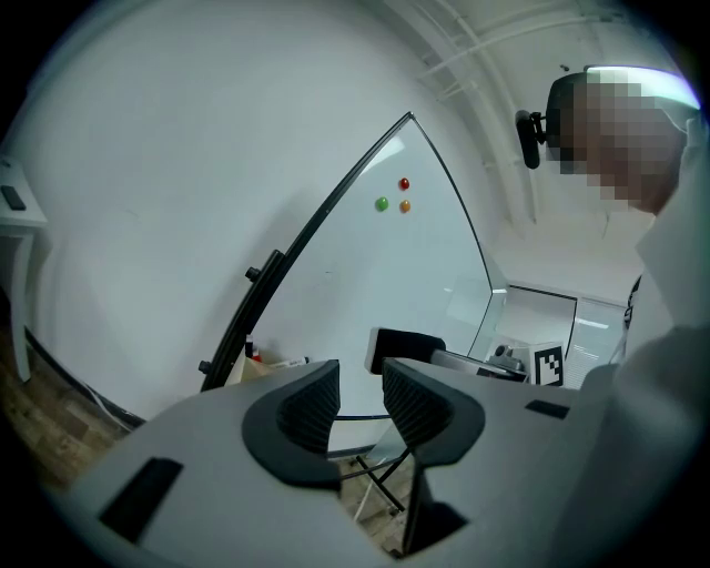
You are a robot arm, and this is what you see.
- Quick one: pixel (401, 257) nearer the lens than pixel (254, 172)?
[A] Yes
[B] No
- [B] No
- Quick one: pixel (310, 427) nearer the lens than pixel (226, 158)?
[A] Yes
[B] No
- [A] Yes
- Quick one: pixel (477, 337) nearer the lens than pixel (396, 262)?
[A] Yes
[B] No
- [B] No
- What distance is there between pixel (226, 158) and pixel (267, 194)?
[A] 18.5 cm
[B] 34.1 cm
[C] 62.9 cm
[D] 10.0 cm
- [D] 10.0 cm
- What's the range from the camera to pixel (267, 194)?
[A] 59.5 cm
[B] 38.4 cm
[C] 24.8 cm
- [C] 24.8 cm
